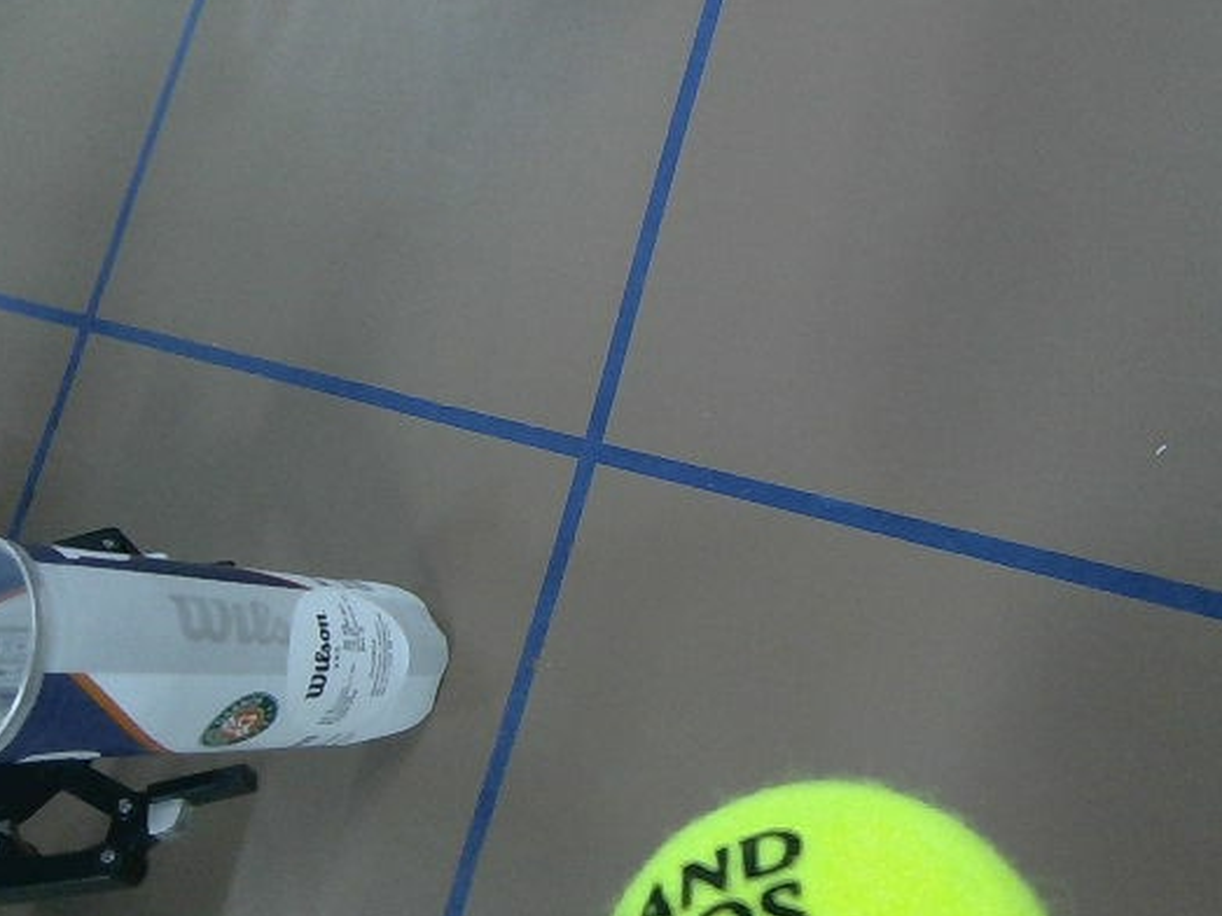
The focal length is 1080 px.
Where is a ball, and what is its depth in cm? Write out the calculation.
Position in the image: (816, 884)
Edges: (629, 885), (1026, 885)
Size in the image = 1026 − 629 = 397 px
True size ≈ 5.8 cm
Depth = focal length × true size ÷ size in the image = 1080 × 5.8 ÷ 397 = 15.8 cm
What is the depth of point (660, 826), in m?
0.463
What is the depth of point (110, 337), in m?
0.682
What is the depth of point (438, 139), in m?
0.602
